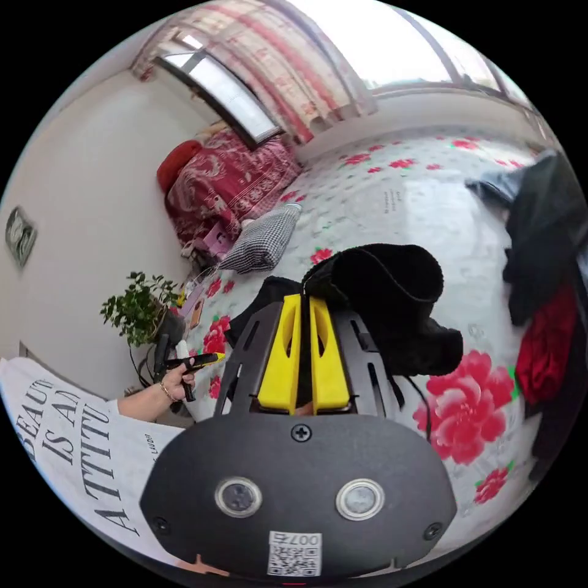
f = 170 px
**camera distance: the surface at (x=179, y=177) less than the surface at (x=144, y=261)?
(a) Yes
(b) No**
(a)

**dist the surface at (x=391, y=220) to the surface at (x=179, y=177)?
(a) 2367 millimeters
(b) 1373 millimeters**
(b)

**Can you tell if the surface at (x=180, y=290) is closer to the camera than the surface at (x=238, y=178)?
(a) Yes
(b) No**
(b)

